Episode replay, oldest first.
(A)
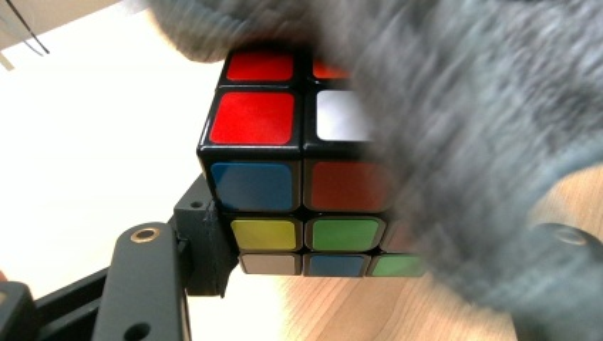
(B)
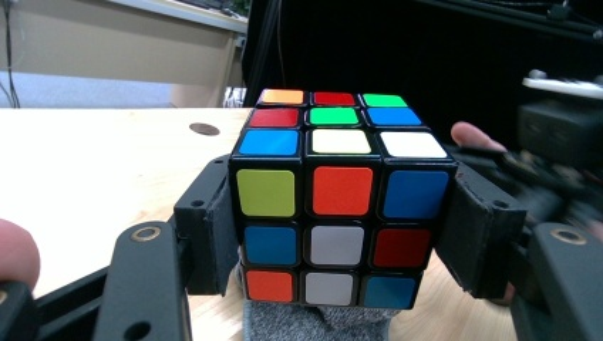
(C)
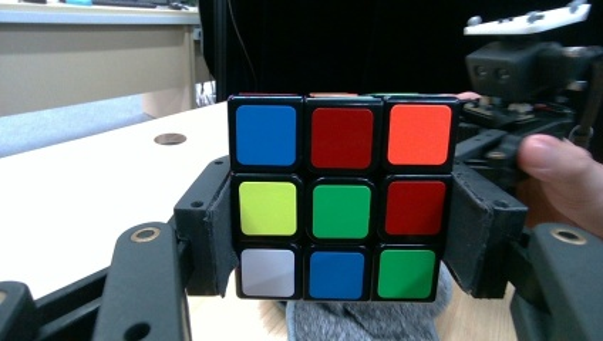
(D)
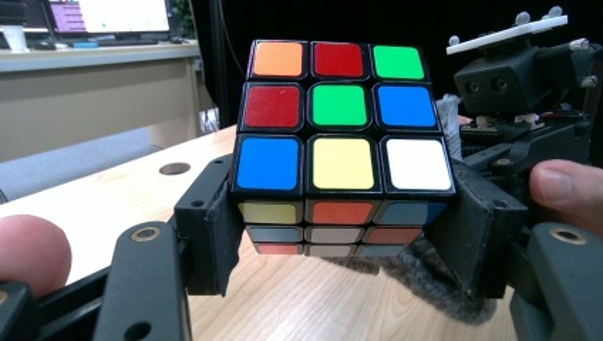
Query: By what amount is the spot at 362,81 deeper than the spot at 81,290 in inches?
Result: 1.1 inches
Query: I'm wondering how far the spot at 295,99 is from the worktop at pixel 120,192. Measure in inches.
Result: 16.3 inches
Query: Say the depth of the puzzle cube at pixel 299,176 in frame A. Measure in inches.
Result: 2.9 inches
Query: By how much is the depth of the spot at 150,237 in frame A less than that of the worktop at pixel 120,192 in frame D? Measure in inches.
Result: 13.6 inches
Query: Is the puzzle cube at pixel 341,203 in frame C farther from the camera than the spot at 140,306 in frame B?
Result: yep
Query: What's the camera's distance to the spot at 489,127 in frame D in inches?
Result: 7.1 inches
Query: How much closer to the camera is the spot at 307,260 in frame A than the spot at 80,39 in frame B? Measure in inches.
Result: 45.3 inches
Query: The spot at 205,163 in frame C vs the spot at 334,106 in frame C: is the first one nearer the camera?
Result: nope
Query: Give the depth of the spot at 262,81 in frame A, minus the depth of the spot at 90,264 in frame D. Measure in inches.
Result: -8.5 inches
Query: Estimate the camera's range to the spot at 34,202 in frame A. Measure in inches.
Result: 8.9 inches
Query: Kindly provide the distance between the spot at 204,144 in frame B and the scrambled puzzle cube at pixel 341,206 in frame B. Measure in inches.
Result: 15.6 inches
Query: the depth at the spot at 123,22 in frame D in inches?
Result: 67.0 inches
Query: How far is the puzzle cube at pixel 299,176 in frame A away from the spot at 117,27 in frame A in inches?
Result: 18.1 inches
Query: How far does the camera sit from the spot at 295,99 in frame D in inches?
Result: 3.6 inches
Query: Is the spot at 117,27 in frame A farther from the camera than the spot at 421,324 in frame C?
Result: yep
